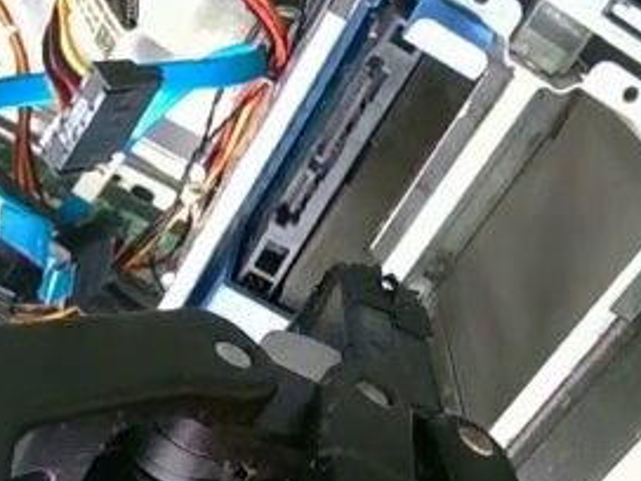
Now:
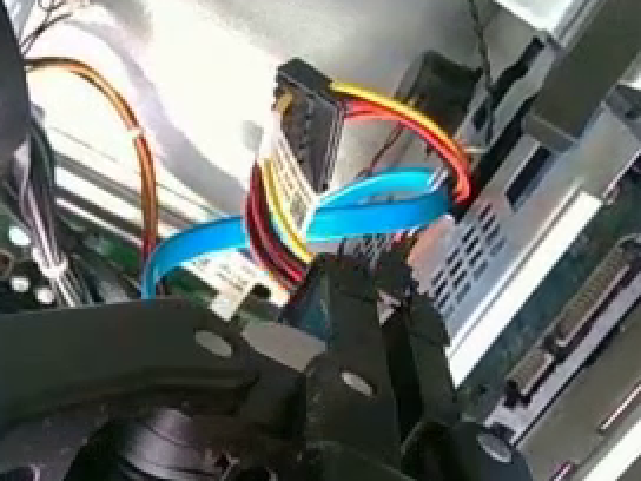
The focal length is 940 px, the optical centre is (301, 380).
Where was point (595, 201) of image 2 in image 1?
[340, 21]
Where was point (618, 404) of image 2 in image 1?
[382, 223]
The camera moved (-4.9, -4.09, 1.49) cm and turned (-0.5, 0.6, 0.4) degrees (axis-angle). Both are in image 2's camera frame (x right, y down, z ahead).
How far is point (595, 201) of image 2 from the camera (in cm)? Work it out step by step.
Match in image 1: (340, 21)
Lens distortion: small
Corrected for the turn = (340, 21) rotated by (0.5, -0.6, -0.4) degrees = (328, 11)
Parallax in x = 328 − 595 = -267 px
Pixels from centre = 328 − 301 = 27 px
Depth = (focal length × move right − pixels from centre × move ahead) / parallax = (940 × (-4.9) − 27 × 1.49) / (-267) = (-4606 − 40.23) / (-267) = -4646.23 / (-267) = 17.4 cm
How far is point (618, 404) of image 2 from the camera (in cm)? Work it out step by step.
Match in image 1: (382, 223)
Lens distortion: small
Corrected for the turn = (382, 223) rotated by (0.5, -0.6, -0.4) degrees = (371, 214)
Parallax in x = 371 − 618 = -247 px
Pixels from centre = 371 − 301 = 70 px
Depth = (focal length × move right − pixels from centre × move ahead) / parallax = (940 × (-4.9) − 70 × 1.49) / (-247) = (-4606 − 104.3) / (-247) = -4710.3 / (-247) = 19.1 cm
